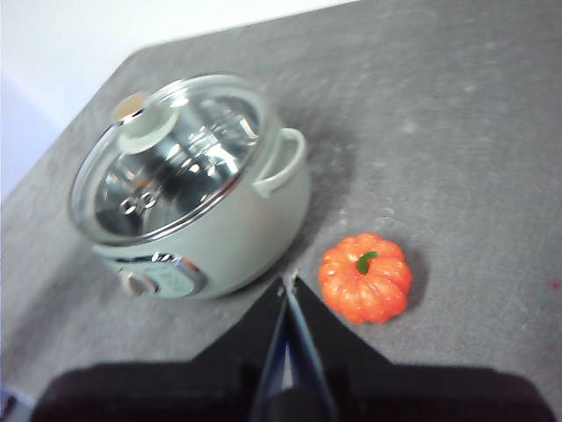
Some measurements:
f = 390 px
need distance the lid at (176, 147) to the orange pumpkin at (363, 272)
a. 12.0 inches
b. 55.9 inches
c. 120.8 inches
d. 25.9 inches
a
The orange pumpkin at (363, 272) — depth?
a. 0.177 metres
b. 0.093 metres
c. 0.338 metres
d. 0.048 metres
c
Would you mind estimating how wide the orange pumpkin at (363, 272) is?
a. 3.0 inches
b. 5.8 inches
a
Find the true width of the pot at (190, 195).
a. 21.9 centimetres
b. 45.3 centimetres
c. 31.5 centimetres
a
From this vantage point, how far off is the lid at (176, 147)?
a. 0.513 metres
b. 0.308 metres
a
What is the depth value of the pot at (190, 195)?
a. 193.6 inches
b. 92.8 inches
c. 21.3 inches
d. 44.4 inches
c
